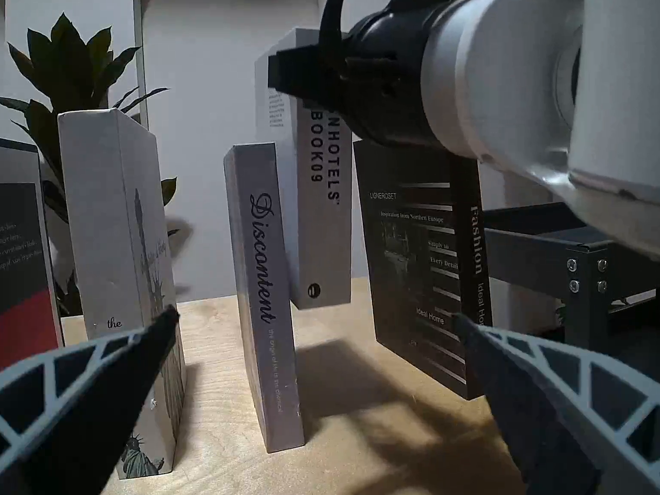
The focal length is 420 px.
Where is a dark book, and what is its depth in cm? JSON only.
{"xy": [419, 196], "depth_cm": 39.1}
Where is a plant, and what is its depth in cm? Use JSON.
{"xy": [72, 69], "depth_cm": 119.1}
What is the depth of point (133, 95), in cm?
151.5
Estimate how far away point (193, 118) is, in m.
1.765
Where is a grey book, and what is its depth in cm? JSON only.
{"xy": [251, 164], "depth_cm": 29.6}
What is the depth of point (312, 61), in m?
0.210
